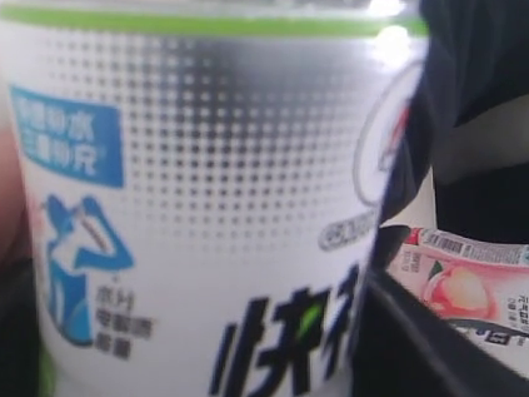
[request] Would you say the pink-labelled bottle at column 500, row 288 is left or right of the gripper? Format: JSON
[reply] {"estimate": "right"}
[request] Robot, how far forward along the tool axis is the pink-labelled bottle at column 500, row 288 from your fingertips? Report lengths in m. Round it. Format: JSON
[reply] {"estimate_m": 0.26}
